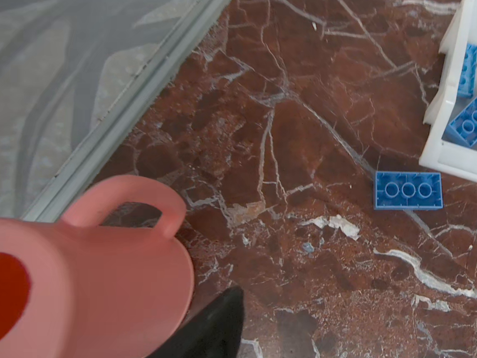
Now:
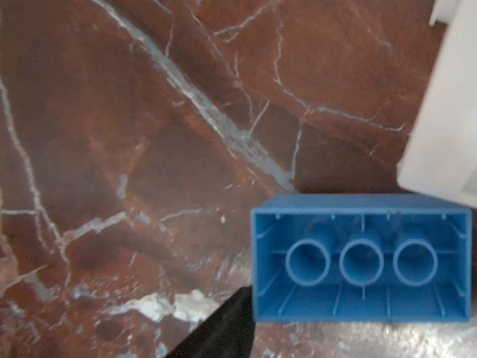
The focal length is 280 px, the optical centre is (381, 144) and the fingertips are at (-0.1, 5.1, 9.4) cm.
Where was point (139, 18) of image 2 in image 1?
[325, 116]
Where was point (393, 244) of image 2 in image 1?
[417, 184]
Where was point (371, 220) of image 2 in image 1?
[408, 180]
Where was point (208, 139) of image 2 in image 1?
[346, 157]
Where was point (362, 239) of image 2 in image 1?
[408, 182]
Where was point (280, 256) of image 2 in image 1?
[383, 188]
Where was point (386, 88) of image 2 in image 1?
[409, 142]
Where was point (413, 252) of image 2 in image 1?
[424, 187]
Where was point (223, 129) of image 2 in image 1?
[352, 154]
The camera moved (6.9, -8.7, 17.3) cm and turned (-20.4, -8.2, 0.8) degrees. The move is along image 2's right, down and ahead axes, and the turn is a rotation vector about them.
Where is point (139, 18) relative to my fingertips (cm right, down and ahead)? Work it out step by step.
Match in image 1: (325, 116)
Lens distortion: small
With the camera's turn undone = (325, 116) rotated by (20.4, 8.2, -0.8) degrees = (361, 9)
Parallax in x = 361 - 139 = 222 px
Pixels from centre = 361 - 381 = -20 px
Depth = (focal length · move right - pixels from centre · move ahead) / parallax = (280 · 6.9 - (-20) · 17.3) / 222 = (1932 - (-346)) / 222 = 2278 / 222 = 10.3 cm
Right of the camera ≈ -8.9 cm
Down from the camera ≈ -4.3 cm
From the fingertips = (right, down, depth) - fingertips = (-8.9, -4.3, 10.3) - (-0.1, 5.1, 9.4) = (-8.8, -9.4, 0.9) cm
Between the fingers? no
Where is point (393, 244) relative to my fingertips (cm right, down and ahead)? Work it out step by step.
Match in image 1: (417, 184)
Lens distortion: small
With the camera's turn undone = (417, 184) rotated by (20.4, 8.2, -0.8) degrees = (460, 82)
Parallax in y = 82 - 244 = -162 px
Pixels from centre = 82 - 144 = -62 px
Depth = (focal length · move down - pixels from centre · move ahead) / parallax = (280 · (-8.7) - (-62) · 17.3) / (-162) = (-2436 - (-1072.6)) / (-162) = -1363.4 / (-162) = 8.4 cm
Right of the camera ≈ 0.4 cm
Down from the camera ≈ 2.8 cm
From the fingertips = (right, down, depth) - fingertips = (0.4, 2.8, 8.4) - (-0.1, 5.1, 9.4) = (0.5, -2.3, -1.0) cm
Between the fingers? no
